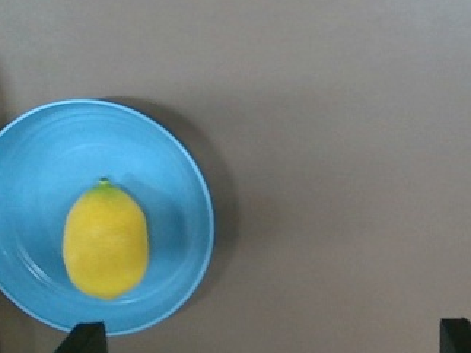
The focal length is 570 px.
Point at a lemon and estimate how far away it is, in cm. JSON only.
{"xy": [107, 251], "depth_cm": 41.5}
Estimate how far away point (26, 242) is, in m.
0.472
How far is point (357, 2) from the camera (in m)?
0.440
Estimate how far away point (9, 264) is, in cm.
46.7
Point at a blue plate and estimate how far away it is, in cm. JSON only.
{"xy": [54, 152], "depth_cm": 46.1}
